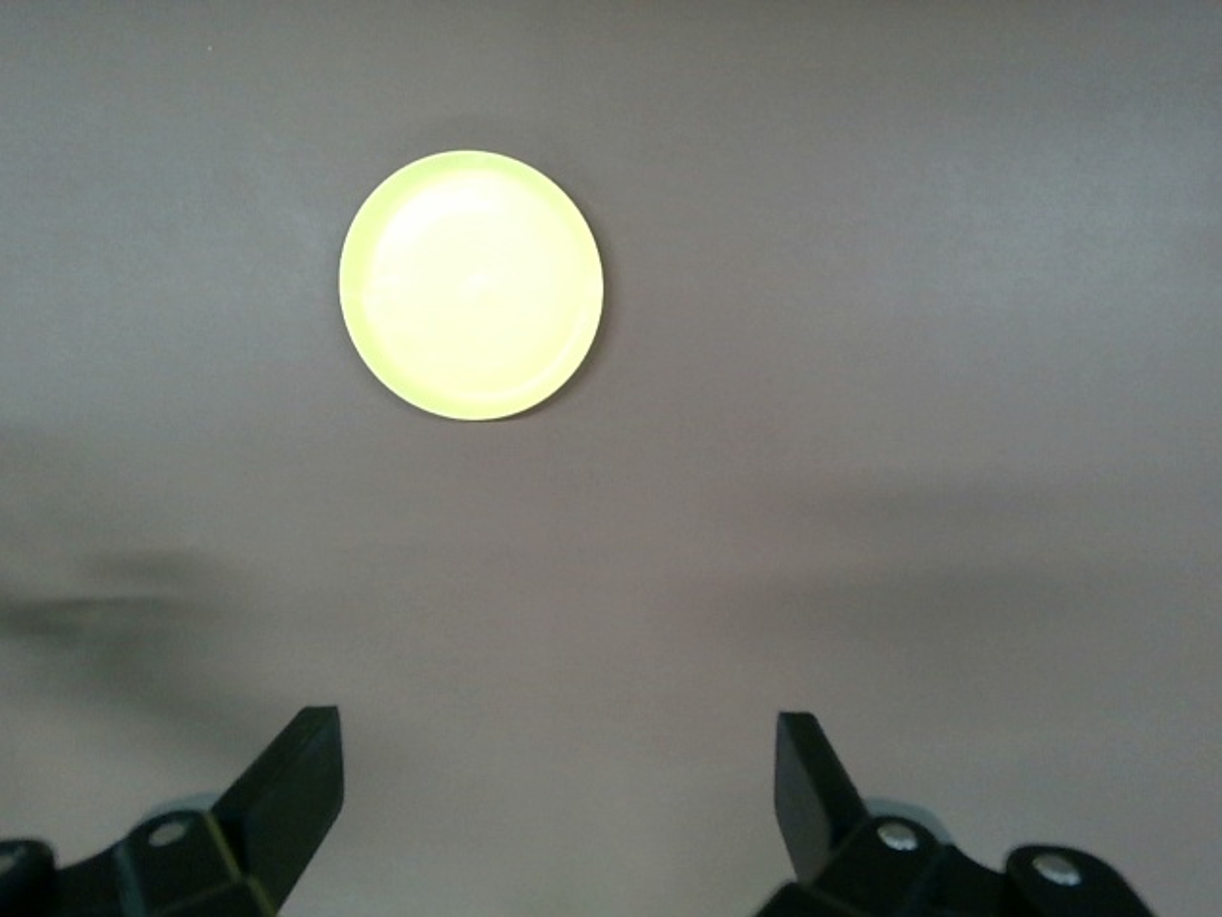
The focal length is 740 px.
Input: Quick check: width of the yellow plate located at (468, 262)? Answer in centimetres. Tell me briefly.
Output: 18 centimeters
Input: Guess how far the yellow plate located at (468, 262) is from the lens. Answer in centimetres. Tell me briefly.
Output: Roughly 52 centimeters from the viewpoint.
